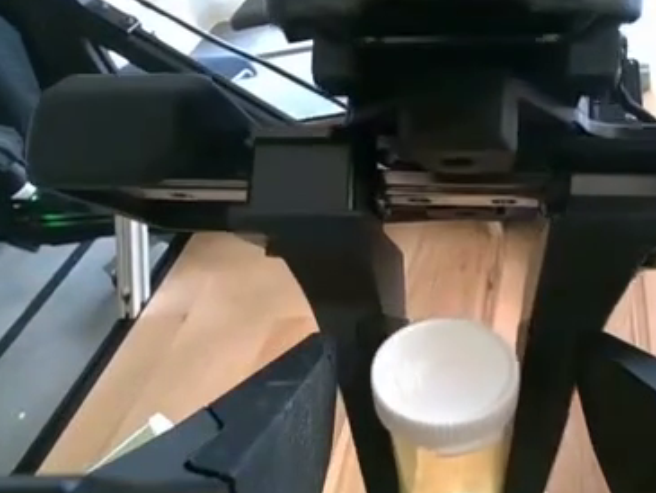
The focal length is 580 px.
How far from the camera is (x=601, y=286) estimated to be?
11.0 cm

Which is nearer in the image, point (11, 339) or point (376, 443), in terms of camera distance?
point (376, 443)

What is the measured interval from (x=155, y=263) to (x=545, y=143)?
50.4 centimetres

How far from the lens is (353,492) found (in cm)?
34.2

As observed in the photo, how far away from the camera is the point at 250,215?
4.56 inches

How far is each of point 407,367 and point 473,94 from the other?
0.166 feet

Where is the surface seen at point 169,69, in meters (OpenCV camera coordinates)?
(-0.118, -0.135, 0.464)

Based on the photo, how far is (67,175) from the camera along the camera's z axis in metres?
0.12

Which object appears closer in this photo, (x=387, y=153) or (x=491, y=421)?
(x=491, y=421)

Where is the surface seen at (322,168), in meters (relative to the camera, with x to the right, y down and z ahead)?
(-0.001, -0.015, 0.113)

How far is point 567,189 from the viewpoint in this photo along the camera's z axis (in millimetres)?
111

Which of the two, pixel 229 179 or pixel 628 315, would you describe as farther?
pixel 628 315

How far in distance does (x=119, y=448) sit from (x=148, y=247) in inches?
7.54

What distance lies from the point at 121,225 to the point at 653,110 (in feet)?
1.58

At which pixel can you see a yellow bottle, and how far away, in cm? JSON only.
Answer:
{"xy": [444, 443], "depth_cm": 9.7}

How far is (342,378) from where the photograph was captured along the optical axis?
0.12 metres

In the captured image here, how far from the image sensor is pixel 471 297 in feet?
1.35

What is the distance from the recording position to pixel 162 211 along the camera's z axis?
0.464ft
